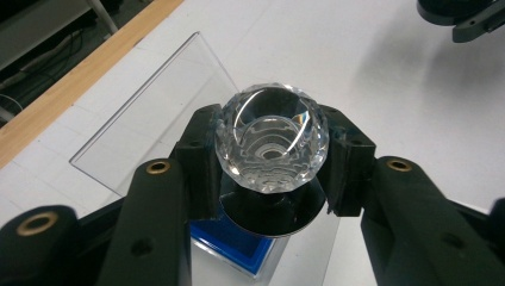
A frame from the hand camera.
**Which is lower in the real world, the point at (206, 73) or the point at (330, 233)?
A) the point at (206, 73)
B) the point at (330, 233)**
B) the point at (330, 233)

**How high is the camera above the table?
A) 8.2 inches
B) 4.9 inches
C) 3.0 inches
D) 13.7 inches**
A) 8.2 inches

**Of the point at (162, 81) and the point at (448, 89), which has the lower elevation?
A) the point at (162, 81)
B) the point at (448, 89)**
B) the point at (448, 89)

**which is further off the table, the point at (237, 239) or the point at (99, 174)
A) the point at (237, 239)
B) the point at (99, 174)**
B) the point at (99, 174)

